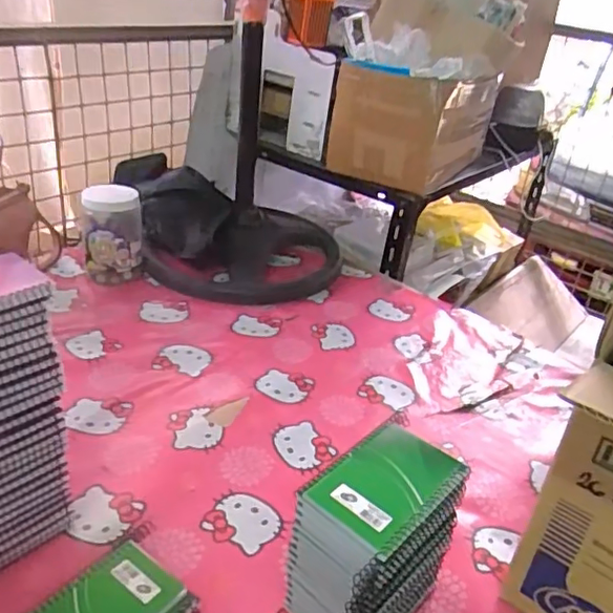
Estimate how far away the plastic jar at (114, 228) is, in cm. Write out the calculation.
Edge pixels: (109, 184), (115, 283)
Real size: about 17.9 cm
Apparent size = sqrt((115 - 109)^2 + (283 - 184)^2) = 99 px
Focal length: about 600 px
Depth = focal length * real size / apparent size = 600 * 17.9 / 99 = 108.5 cm
